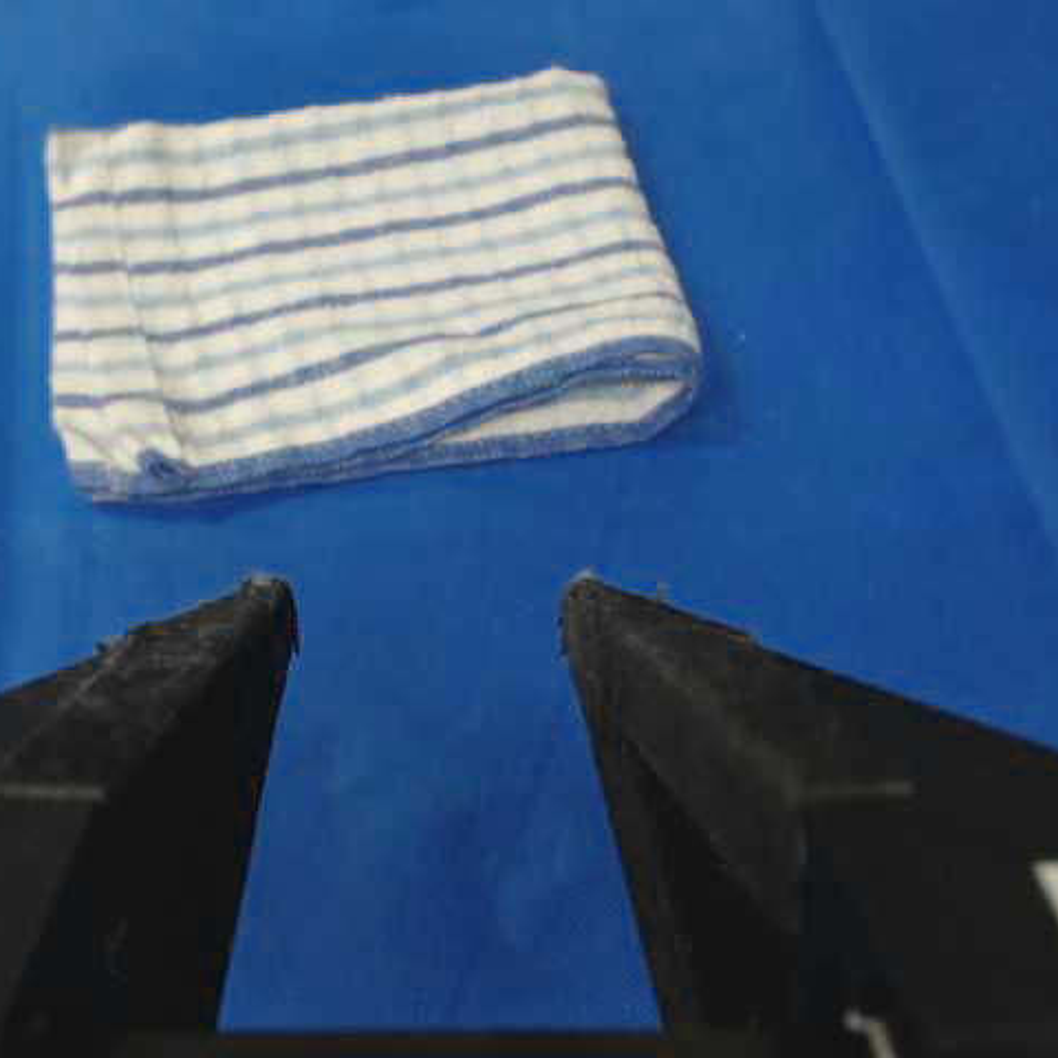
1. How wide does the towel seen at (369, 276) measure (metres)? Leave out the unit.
0.182
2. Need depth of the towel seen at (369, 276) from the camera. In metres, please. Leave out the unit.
0.434
